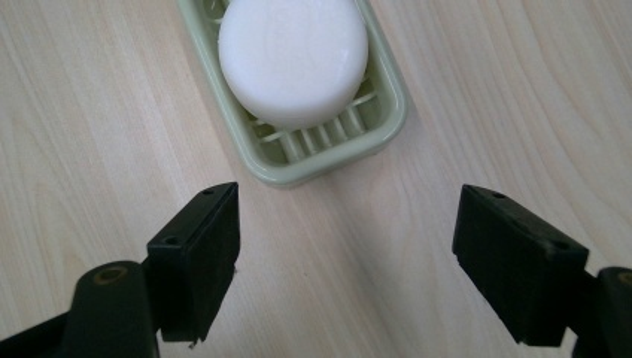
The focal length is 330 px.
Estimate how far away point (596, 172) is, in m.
0.185
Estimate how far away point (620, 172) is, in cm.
18.5
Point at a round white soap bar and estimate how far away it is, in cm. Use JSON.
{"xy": [292, 41], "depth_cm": 13.3}
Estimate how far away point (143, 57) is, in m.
0.187
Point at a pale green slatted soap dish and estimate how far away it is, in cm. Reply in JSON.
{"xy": [339, 143], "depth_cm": 15.6}
